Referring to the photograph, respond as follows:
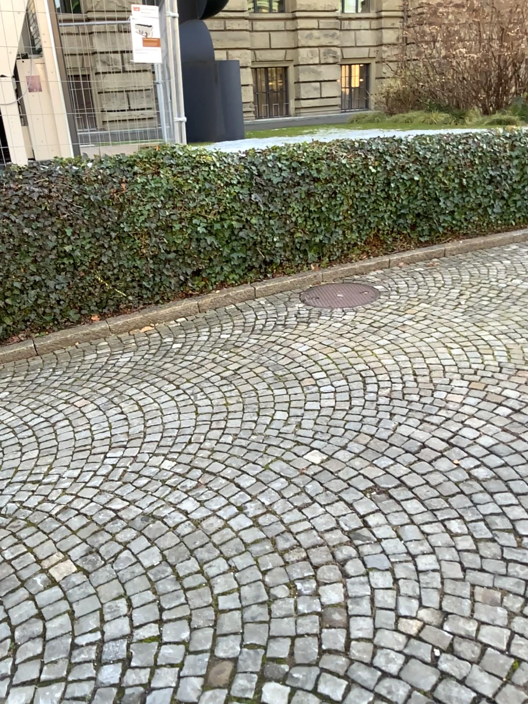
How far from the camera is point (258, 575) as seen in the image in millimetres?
2307

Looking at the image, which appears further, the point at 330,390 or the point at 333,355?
the point at 333,355

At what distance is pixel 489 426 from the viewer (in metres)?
3.19

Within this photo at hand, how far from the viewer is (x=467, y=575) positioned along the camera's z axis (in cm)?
220

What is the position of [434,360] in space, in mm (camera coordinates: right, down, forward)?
(1187, 110, 4012)

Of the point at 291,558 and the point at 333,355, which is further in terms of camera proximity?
the point at 333,355

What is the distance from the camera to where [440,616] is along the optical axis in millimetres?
2031

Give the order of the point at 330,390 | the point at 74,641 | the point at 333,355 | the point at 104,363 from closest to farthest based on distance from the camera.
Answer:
the point at 74,641 < the point at 330,390 < the point at 333,355 < the point at 104,363

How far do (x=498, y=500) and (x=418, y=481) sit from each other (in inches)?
14.3

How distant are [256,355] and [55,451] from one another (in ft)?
5.33

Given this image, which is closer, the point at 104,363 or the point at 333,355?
the point at 333,355

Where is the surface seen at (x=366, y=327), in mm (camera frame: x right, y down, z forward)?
(831, -138, 4688)

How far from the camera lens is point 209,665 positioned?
6.26 feet

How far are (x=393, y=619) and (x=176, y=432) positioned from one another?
1.78 m

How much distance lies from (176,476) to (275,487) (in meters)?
0.54

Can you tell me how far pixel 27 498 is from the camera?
117 inches

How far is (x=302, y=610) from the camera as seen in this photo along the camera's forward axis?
2104mm

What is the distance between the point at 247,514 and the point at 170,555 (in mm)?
405

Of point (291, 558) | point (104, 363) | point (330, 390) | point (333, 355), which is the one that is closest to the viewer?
point (291, 558)

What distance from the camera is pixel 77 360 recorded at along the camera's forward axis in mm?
4660

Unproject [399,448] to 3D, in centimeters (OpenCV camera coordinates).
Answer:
(72, 55, 308)

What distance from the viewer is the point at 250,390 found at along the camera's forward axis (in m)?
3.85

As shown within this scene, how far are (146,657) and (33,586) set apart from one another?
2.28 feet
